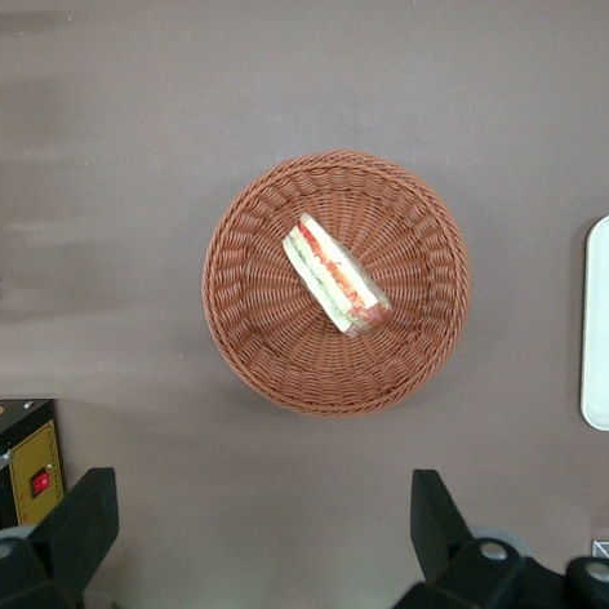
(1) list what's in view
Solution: A wrapped sandwich in a round wicker basket, a white rounded object at the right edge, a black and yellow box with a red switch, and black gripper fingers, all over a grey surface.
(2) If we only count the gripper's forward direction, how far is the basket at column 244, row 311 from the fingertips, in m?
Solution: 0.437
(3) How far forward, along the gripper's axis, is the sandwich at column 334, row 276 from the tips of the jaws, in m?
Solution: 0.344
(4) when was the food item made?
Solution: Can't tell from the photo, since nothing readable shows when it was made.
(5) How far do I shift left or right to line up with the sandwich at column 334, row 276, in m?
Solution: 0.043 right
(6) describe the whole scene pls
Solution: It's a top-down view of a smooth grey surface with a round brown wicker basket near the middle, holding a wrapped sandwich. A white object with rounded corners is cut off at the right edge, and a black and yellow box with a red switch sits at the lower left. Two black gripper fingers reach in from the bottom.
